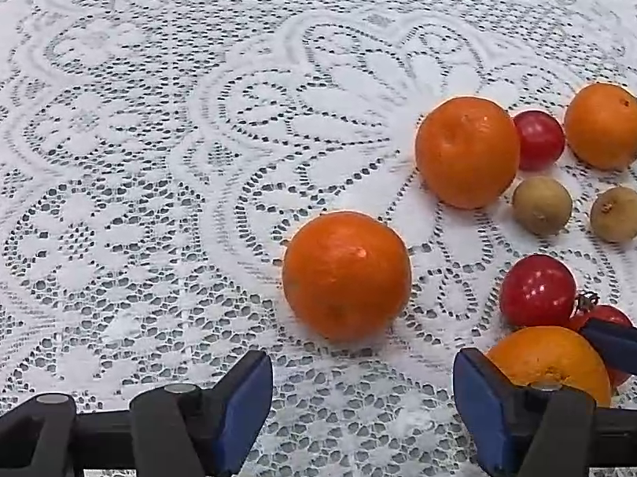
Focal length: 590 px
* **the orange near (348, 267) → the red fruit near (540, 288) length:** 2.9in
* **width (the orange near (348, 267)):** 1.7in
